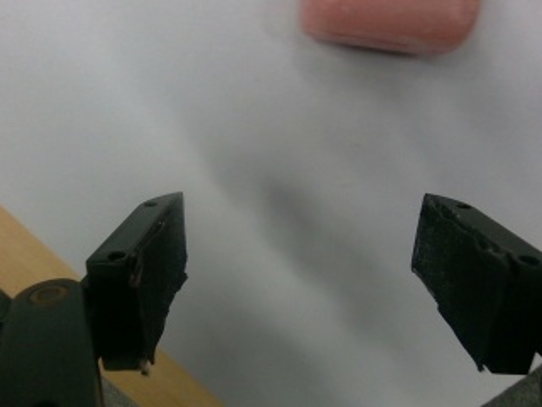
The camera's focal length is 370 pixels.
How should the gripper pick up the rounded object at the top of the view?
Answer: Gently, by its opposite sides.
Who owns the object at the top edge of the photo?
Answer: The photo can't tell us who owns it.
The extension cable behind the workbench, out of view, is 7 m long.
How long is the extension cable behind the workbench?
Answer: The extension cable is 7 m long.
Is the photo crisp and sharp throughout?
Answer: No, it looks somewhat soft and grainy, especially towards the top.
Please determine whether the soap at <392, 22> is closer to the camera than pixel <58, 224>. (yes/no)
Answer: Yes
